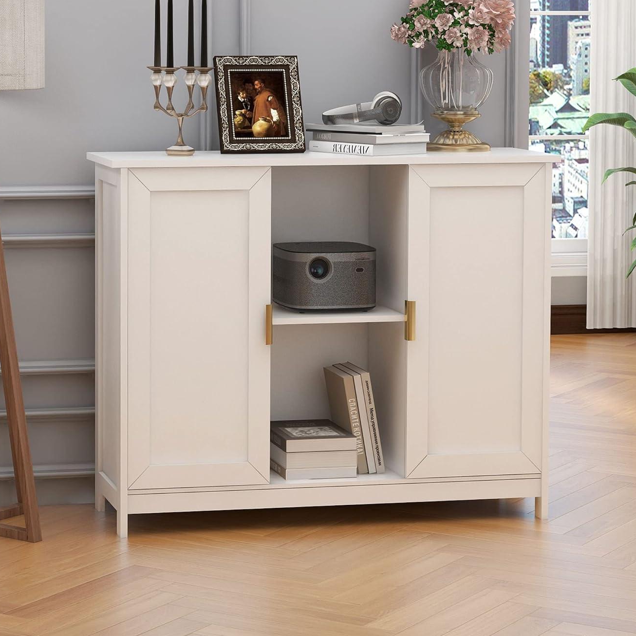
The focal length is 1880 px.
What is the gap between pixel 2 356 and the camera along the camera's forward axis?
520 centimetres

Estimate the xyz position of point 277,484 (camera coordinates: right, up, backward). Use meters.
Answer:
(-0.11, -0.47, -5.31)

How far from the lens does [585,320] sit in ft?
36.1

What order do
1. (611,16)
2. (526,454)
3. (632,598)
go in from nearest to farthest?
1. (632,598)
2. (526,454)
3. (611,16)

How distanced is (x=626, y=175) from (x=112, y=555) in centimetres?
643

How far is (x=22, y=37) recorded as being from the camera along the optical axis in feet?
16.4

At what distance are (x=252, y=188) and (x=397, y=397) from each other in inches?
32.0

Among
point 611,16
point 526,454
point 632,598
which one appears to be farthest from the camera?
point 611,16

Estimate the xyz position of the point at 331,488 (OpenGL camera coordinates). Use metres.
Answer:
(0.04, -0.49, -5.37)

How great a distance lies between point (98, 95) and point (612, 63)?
18.3 ft

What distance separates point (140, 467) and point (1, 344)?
0.52m

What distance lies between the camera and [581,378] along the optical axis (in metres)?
8.96

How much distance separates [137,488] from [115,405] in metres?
0.25

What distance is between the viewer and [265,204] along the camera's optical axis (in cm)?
514

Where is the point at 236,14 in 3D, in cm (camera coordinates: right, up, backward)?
(-25, 93, -575)

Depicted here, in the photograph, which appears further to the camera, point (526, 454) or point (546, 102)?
point (546, 102)

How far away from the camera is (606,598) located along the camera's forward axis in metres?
4.54

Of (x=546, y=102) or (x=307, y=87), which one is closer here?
(x=307, y=87)

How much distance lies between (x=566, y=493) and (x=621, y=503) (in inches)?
9.1

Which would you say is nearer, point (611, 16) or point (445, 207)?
point (445, 207)

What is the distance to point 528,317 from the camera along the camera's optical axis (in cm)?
541

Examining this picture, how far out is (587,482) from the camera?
6.16 m

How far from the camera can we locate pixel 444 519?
5.58 m
